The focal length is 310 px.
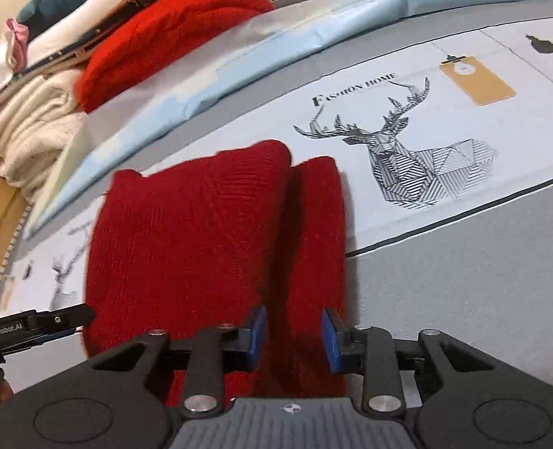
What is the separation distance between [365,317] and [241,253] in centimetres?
10.2

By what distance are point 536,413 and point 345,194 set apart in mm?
265

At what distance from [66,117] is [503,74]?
3.499ft

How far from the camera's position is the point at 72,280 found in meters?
0.488

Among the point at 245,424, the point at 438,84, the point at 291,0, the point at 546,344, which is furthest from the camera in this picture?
the point at 291,0

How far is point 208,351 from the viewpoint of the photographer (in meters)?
0.081

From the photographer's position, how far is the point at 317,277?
0.215 metres

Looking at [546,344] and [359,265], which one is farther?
[359,265]

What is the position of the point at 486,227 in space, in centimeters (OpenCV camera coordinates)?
(16.5, 0.0, 20.7)

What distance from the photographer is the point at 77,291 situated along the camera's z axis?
0.459 metres

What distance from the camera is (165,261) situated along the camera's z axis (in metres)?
0.232

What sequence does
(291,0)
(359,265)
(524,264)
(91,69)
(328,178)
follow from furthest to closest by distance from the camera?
(291,0) > (91,69) > (328,178) > (359,265) > (524,264)

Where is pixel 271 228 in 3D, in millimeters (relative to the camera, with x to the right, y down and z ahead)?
(-4, 3, 226)

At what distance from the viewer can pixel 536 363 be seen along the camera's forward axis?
0.444 ft

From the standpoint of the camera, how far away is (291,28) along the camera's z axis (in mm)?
602

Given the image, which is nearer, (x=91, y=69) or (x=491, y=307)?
(x=491, y=307)

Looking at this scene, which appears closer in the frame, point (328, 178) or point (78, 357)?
point (328, 178)

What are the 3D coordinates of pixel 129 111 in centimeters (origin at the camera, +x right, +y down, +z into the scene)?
(-39.4, -30.4, 73.1)

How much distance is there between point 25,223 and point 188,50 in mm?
926

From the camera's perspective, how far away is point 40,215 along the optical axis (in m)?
0.790

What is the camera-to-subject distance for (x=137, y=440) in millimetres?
42

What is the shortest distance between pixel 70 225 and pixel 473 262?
2.579 ft

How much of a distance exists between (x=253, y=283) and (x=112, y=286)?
14.1 centimetres
